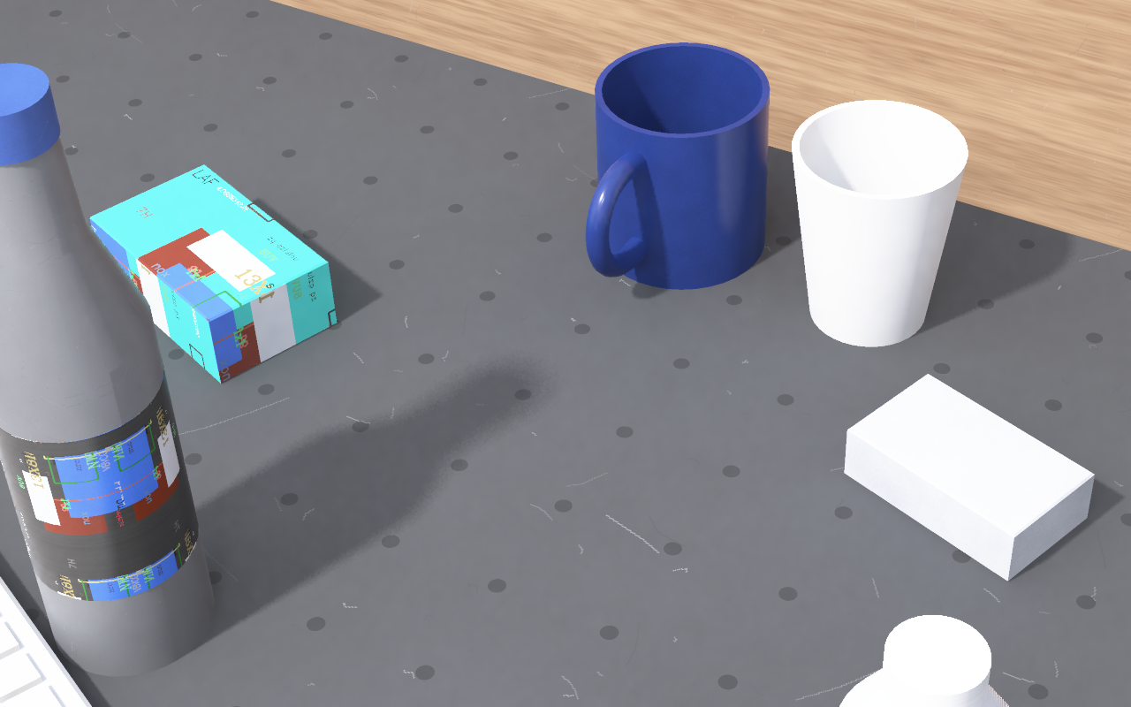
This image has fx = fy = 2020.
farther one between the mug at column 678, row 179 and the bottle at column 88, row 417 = the mug
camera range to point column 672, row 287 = 890 millimeters
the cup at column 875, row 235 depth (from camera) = 808 millimeters
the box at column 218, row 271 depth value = 855 millimeters
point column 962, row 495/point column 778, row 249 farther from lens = point column 778, row 249
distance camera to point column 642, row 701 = 713 millimeters
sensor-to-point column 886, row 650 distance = 574 millimeters
